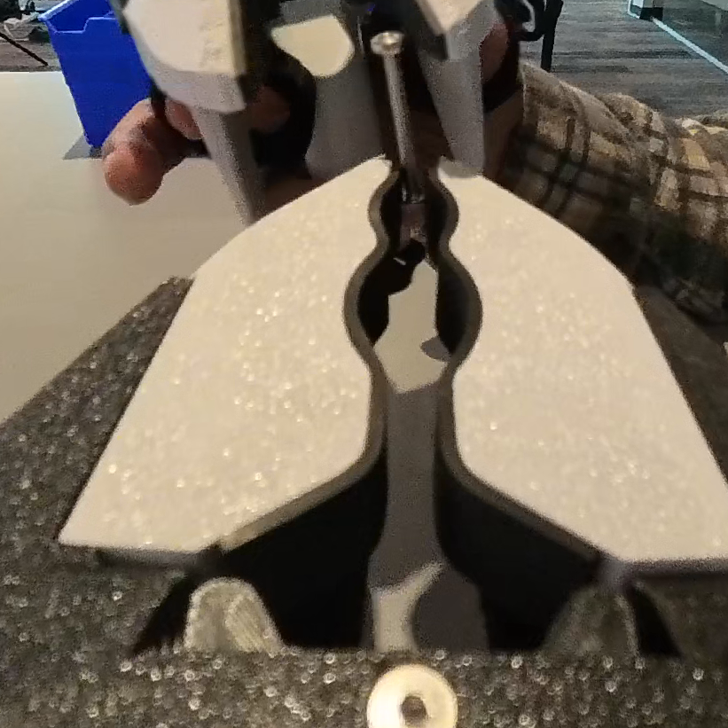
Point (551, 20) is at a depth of 185.1 cm.
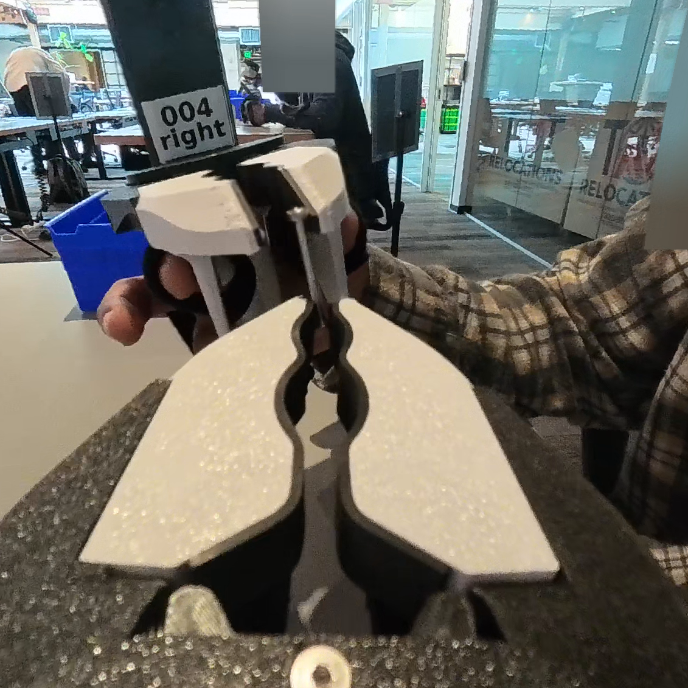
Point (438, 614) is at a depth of 5.9 cm.
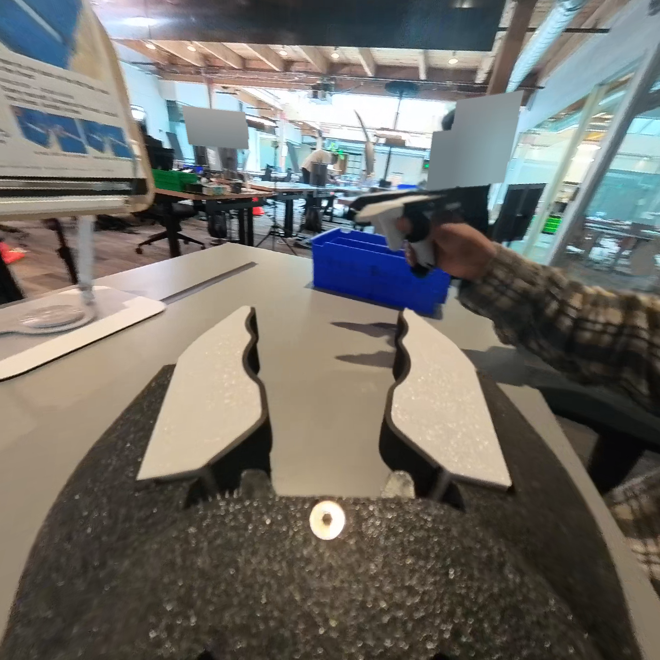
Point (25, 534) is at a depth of 17.5 cm.
